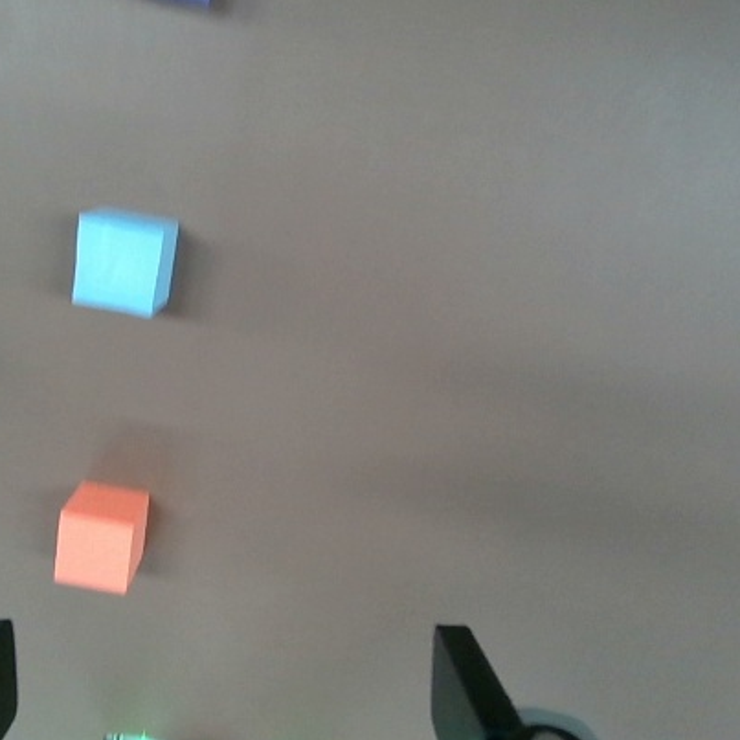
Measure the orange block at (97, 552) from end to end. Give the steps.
Actual span ≈ 8.7 cm
Edges: (91, 589), (109, 486)
Span in pixels = √((109 - 91)² + (589 - 486)²) = 105 px
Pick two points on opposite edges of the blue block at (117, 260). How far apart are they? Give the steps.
Actual span ≈ 6.8 cm
Edges: (77, 255), (171, 268)
Span in pixels = √((171 - 77)² + (268 - 255)²) = 95 px
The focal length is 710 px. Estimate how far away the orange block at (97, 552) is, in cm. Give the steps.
Depth = focal length × actual span / span in pixels = 710 × 8.7 / 105 = 58.8 cm
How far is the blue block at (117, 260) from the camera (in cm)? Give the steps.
Depth = focal length × actual span / span in pixels = 710 × 6.8 / 95 = 50.8 cm
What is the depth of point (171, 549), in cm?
63.9
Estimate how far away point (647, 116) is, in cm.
51.5
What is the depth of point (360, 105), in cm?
52.2
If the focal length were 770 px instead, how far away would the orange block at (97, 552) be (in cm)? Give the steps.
Depth = focal length × actual span / span in pixels = 770 × 8.7 / 105 = 63.8 cm
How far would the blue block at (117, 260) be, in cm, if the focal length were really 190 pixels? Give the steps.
Depth = focal length × actual span / span in pixels = 190 × 6.8 / 95 = 13.6 cm
